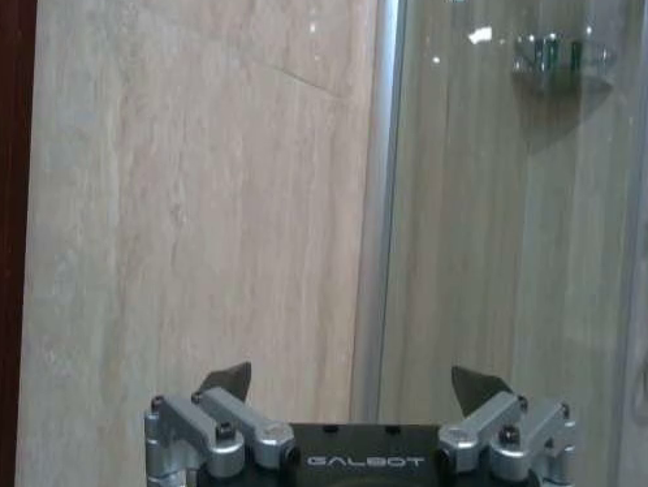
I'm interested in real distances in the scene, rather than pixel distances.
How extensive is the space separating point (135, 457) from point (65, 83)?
299mm

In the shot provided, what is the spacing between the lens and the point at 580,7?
565 millimetres

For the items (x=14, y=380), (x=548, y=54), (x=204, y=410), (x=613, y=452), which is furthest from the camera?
(x=548, y=54)

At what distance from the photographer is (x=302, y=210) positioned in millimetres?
625

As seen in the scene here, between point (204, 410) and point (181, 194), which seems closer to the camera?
point (204, 410)

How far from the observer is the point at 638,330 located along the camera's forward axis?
0.499m

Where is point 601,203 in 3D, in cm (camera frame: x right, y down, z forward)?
(35.6, -3.8, 53.6)

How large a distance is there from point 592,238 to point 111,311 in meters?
0.578

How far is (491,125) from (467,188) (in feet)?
0.255

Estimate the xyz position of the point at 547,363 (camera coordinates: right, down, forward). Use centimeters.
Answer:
(30.1, 12.2, 56.7)

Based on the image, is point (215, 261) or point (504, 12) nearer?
point (215, 261)

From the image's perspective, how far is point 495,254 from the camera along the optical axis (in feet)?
2.040

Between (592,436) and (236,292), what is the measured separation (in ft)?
1.541

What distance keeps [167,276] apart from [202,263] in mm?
44

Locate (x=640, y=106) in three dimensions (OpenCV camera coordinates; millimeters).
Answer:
(384, -125, 505)

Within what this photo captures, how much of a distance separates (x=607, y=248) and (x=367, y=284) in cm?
34.2

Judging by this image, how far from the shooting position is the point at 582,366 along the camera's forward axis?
53.9 centimetres

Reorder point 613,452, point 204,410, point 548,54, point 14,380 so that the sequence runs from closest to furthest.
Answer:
1. point 204,410
2. point 14,380
3. point 613,452
4. point 548,54

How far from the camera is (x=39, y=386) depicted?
40.1cm

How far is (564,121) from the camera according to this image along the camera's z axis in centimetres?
57.4

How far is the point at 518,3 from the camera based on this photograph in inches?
24.38

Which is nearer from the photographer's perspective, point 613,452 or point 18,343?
point 18,343

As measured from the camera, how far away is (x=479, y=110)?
0.647 metres
